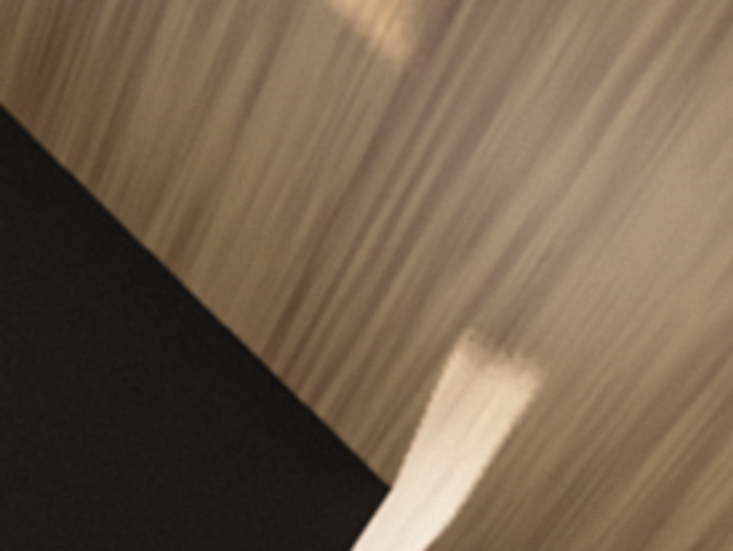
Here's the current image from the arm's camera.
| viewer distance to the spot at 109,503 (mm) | 101 |
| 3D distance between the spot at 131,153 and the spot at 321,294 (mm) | 31 |
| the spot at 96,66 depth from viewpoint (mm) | 132 |
